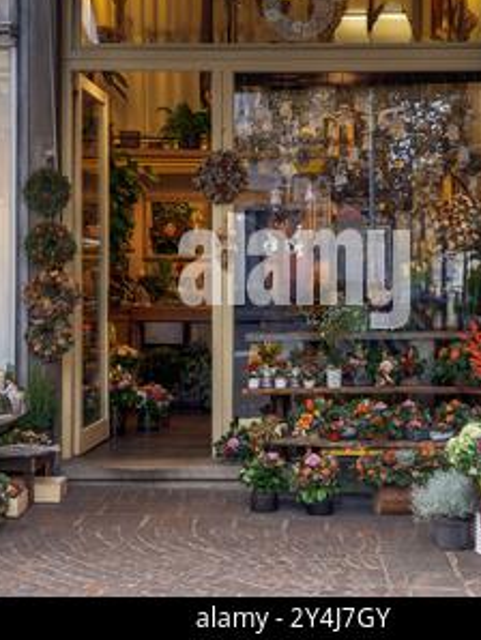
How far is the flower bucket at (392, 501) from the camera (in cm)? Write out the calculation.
Edges: (373, 500), (411, 500)
Actual size: about 26.2 cm
Size in pixels = 411 - 373 = 38 px
Focal length: about 1270 px
Distance = focal length * actual size / size in pixels = 1270 * 26.2 / 38 = 875.6 cm
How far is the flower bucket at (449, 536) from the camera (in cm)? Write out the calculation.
Edges: (430, 534), (472, 534)
Actual size: about 25.6 cm
Size in pixels = 472 - 430 = 42 px
Distance = focal length * actual size / size in pixels = 1270 * 25.6 / 42 = 774.1 cm
